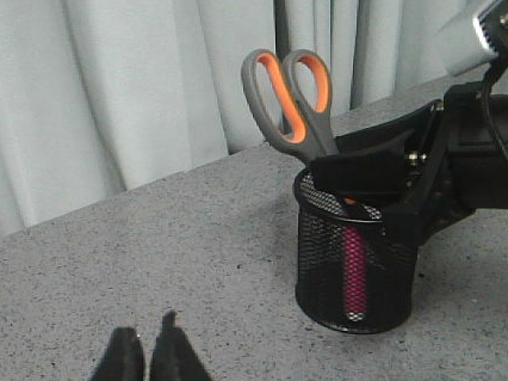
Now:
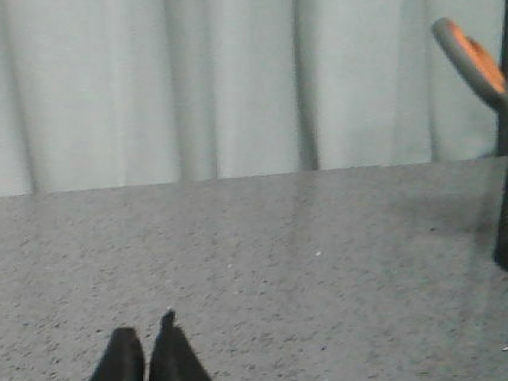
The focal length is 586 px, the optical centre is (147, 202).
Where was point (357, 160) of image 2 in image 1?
[160, 169]
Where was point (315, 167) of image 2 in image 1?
[121, 183]
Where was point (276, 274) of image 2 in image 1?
hidden
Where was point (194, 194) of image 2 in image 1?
[0, 260]
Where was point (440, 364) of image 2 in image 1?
out of view
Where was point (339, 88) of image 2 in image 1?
[128, 105]
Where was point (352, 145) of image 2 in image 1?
[153, 156]
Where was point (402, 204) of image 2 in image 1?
[209, 229]
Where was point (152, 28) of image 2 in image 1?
out of view
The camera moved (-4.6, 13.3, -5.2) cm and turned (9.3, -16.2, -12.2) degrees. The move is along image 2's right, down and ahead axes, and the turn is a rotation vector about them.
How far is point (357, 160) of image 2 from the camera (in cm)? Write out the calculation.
In image 1: (160, 169)
Lens distortion: small
Corrected for the turn = (160, 169) rotated by (-9.3, 16.2, 12.2) degrees = (328, 287)
Disparity in y = 287 - 160 = 127 px
Pixels from centre = 287 - 202 = 85 px
Depth = (focal length × move down - pixels from centre × move ahead) / disparity = (586 × 13.3 - 85 × (-5.2)) / 127 = (7793.8 - (-442)) / 127 = 8235.8 / 127 = 64.8 cm
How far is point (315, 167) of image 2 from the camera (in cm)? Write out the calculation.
In image 1: (121, 183)
Lens distortion: small
Corrected for the turn = (121, 183) rotated by (-9.3, 16.2, 12.2) degrees = (283, 292)
Disparity in y = 292 - 167 = 125 px
Pixels from centre = 292 - 202 = 90 px
Depth = (focal length × move down - pixels from centre × move ahead) / disparity = (586 × 13.3 - 90 × (-5.2)) / 125 = (7793.8 - (-468)) / 125 = 8261.8 / 125 = 66.1 cm
